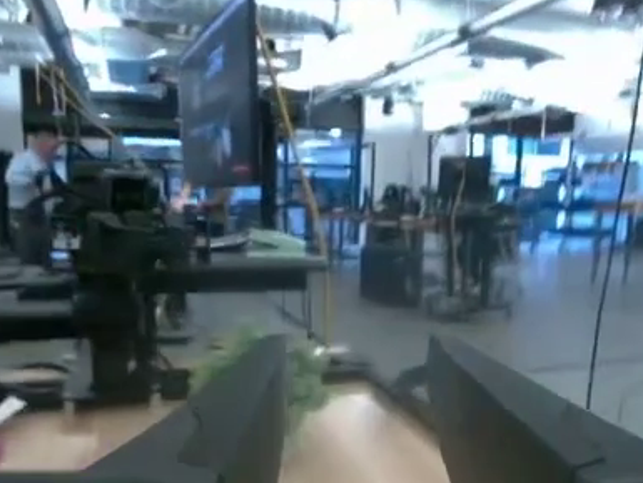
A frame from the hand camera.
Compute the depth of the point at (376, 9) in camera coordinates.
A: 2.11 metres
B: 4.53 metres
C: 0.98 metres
B: 4.53 metres
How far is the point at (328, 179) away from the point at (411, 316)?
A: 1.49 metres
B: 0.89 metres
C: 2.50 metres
A: 1.49 metres
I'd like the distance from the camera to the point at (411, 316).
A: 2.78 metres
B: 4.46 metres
B: 4.46 metres
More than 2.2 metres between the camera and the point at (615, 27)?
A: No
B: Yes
B: Yes
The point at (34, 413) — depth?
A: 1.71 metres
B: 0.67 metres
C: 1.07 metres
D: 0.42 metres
B: 0.67 metres
